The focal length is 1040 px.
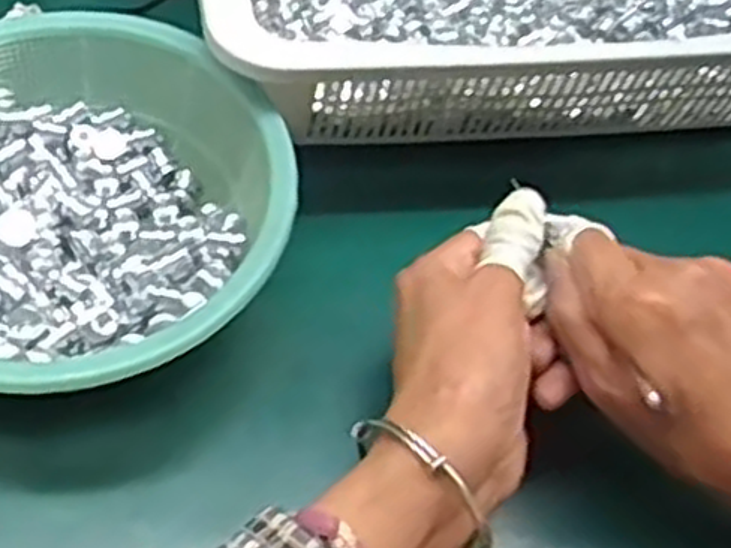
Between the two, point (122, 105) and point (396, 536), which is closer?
point (396, 536)

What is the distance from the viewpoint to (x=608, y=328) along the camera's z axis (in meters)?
0.372

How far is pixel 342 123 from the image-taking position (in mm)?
477

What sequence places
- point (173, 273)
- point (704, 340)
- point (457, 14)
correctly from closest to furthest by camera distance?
1. point (704, 340)
2. point (173, 273)
3. point (457, 14)

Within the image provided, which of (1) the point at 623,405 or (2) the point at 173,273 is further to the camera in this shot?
(2) the point at 173,273

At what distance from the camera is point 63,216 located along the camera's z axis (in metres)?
0.435

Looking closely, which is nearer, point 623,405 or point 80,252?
point 623,405

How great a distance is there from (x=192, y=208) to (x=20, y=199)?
78 millimetres

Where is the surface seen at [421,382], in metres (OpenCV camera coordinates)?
(0.018, 0.036, 0.359)

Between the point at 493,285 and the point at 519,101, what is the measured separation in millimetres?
137

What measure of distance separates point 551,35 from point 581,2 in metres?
0.050

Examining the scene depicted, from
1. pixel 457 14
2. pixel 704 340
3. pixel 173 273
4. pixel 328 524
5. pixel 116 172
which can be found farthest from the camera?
pixel 457 14

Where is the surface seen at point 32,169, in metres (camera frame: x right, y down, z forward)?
(-0.148, -0.046, 0.448)

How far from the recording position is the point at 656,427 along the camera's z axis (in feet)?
1.230

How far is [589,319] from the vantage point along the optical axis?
1.253 feet

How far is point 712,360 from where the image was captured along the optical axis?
1.206 ft

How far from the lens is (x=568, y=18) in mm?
571

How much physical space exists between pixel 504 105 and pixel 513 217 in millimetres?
97

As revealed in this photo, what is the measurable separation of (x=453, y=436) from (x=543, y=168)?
23.7cm

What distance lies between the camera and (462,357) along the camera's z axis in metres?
0.359

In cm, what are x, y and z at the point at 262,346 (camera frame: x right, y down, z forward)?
(-4.3, 3.1, 43.8)

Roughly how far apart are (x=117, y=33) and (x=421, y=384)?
219 mm

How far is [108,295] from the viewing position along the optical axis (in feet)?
1.354
